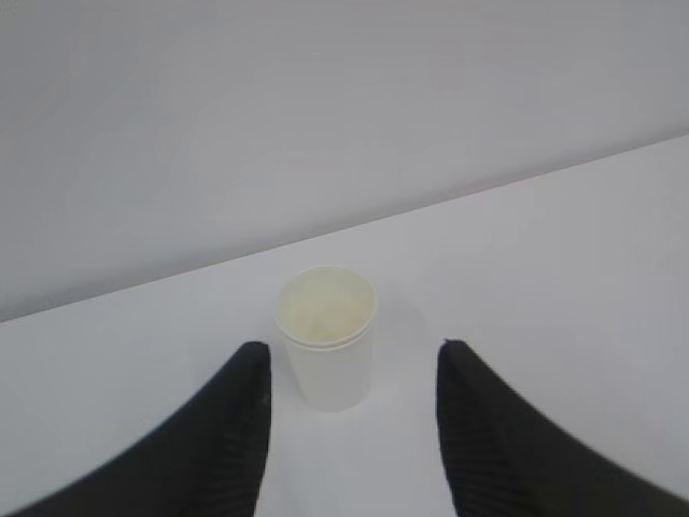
the cup left or right of hand	Left
the cup forward distance from tips along the approach axis	236 mm
